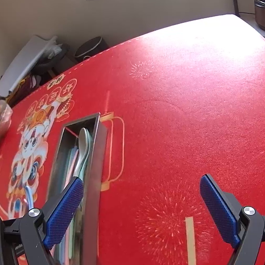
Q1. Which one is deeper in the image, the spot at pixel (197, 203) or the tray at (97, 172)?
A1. I'd go with the tray at (97, 172).

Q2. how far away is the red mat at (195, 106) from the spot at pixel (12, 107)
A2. 105.4cm or so.

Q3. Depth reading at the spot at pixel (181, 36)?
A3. The spot at pixel (181, 36) sits about 37.9cm away.

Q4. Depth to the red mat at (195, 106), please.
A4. Somewhere near 25.1cm.

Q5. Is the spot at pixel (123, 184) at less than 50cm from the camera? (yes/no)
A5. Yes.

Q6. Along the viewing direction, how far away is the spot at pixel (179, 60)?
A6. It's 32.7cm away.

